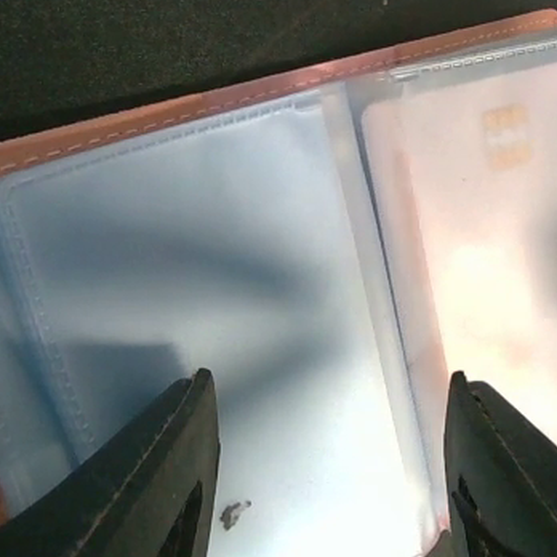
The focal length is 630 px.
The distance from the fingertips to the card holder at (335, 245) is 28 millimetres.
